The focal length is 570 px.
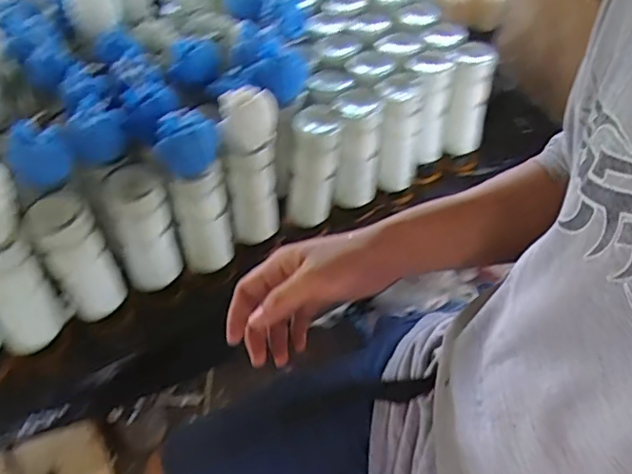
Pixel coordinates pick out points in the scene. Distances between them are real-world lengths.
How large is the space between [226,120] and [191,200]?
10.6 centimetres

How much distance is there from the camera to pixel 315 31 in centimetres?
90.9

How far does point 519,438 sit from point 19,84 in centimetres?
80.8

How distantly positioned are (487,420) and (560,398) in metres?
0.068

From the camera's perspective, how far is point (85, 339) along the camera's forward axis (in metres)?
0.744

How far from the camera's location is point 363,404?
0.562 metres

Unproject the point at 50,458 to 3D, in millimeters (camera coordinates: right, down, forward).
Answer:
(-448, 374, 966)

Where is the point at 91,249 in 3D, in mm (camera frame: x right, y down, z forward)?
(-263, 15, 672)

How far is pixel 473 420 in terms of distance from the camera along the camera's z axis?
39.7 centimetres

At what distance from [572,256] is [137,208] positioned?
496mm

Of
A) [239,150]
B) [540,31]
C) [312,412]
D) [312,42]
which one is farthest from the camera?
[540,31]

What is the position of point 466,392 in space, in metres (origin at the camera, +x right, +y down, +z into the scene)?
(0.109, 0.113, 0.415)

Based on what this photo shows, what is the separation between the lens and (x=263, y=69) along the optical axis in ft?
2.518

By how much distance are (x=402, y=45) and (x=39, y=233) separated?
60.9 centimetres

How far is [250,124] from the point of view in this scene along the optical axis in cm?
70.5

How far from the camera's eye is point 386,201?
0.930 metres

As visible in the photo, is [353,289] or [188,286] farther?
[188,286]

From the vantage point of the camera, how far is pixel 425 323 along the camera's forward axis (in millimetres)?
601

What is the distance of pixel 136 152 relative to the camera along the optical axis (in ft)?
2.265

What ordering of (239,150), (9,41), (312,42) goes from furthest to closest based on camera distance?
(312,42) → (9,41) → (239,150)

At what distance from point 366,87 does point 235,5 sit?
0.846ft

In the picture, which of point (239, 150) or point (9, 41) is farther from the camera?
point (9, 41)

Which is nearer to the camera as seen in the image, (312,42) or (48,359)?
(48,359)
